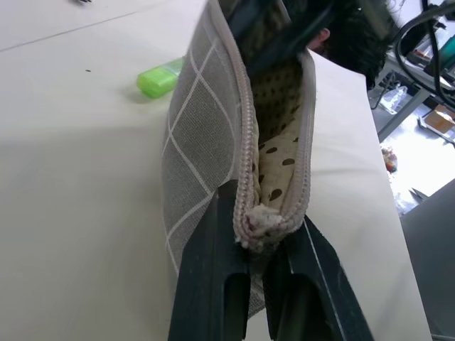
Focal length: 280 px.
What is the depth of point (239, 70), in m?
0.101
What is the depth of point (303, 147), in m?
0.086
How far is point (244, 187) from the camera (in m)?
0.069
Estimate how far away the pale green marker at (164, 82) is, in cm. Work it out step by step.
Actual size ≈ 3.1 cm
Endpoints: (158, 66), (168, 92)
Apparent size = √((168 − 158)² + (92 − 66)²) = 28 px
Depth = focal length × actual size ÷ apparent size = 280 × 3.1 ÷ 28 = 31.0 cm
